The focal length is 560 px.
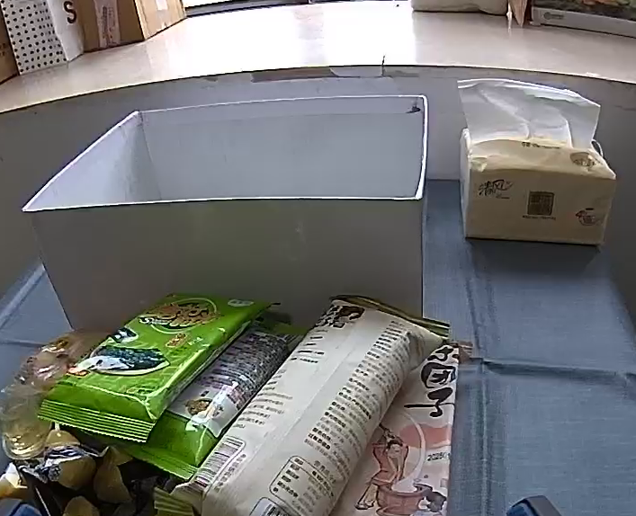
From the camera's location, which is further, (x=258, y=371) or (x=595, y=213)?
(x=595, y=213)

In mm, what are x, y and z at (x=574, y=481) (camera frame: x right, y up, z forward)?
(154, -124, 281)

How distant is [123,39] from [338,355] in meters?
0.830

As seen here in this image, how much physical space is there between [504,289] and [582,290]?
7.0 centimetres

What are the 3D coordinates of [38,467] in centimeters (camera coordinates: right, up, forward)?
(-15.4, -11.2, 26.0)

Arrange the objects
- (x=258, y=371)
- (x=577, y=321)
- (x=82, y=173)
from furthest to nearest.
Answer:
(x=82, y=173)
(x=577, y=321)
(x=258, y=371)

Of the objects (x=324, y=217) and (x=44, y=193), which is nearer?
(x=324, y=217)

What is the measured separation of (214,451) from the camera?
243mm

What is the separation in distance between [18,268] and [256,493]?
0.749 m

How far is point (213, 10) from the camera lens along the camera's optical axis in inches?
41.84

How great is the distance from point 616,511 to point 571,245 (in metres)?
0.278

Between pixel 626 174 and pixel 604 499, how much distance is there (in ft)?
1.365

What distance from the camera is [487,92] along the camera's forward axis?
0.476m

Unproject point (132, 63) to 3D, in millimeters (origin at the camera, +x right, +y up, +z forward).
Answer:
(-258, 289, 735)

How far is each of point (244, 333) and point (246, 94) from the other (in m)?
0.344

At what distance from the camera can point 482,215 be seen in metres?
0.481

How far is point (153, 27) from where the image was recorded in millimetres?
921

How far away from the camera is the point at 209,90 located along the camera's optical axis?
60.1 centimetres

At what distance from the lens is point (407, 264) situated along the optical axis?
0.342 metres

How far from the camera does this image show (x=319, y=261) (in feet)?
1.151

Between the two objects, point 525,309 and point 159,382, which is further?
point 525,309

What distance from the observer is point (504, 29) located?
71.8 cm

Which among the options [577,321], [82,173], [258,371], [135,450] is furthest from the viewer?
[82,173]
